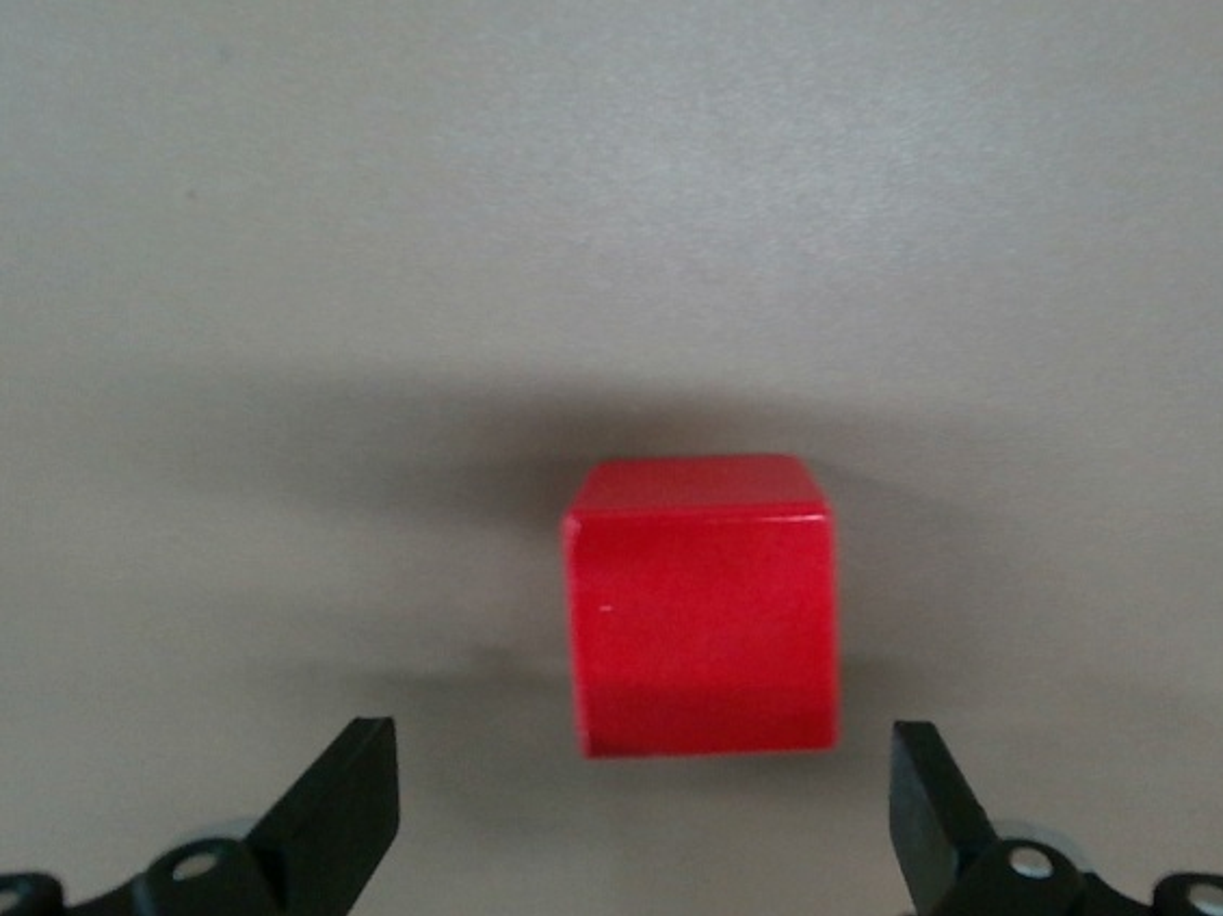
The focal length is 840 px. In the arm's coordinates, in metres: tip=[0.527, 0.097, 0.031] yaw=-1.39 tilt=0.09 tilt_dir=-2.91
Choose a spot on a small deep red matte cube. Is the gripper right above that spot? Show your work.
Small deep red matte cube: pixel (700, 555)
Spot straight below the gripper: (656, 652)
Gap right in the image ≈ 0.011 m
Gap up in the image ≈ 0.044 m
Image right, in the arm's axes = (cos(yaw), sin(yaw)) = (cos(-1.39), sin(-1.39)) = (0.180, -0.984)
Image up, in the arm's axes = (-sin(yaw), cos(yaw)) = (0.984, 0.180)
Move = gap right × image right + gap up × image up = 0.011 × (0.180, -0.984) + 0.044 × (0.984, 0.180) = (0.045, -0.003) m
Target = tip + move = (0.527, 0.097) + (0.045, -0.003) = (0.572, 0.094) m
Distance to move = √(0.045² + (-0.003)²) = 0.045 m
Lined up (within 0.02 m)? 0.045 ≥ 0.02, so no
